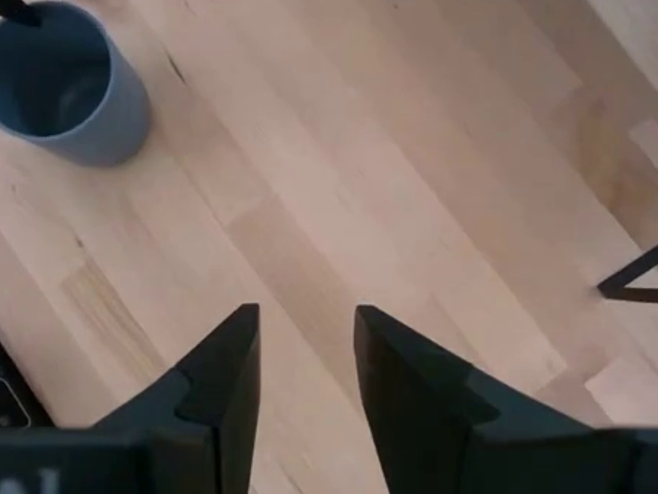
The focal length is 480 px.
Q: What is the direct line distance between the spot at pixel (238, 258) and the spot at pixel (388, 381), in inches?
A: 10.7 in
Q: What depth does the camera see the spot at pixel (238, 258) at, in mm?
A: 348 mm
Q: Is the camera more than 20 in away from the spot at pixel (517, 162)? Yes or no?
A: No
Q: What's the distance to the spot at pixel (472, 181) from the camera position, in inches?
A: 14.3 in
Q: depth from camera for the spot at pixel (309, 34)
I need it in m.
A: 0.365 m
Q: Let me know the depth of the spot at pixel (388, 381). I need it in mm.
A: 89 mm
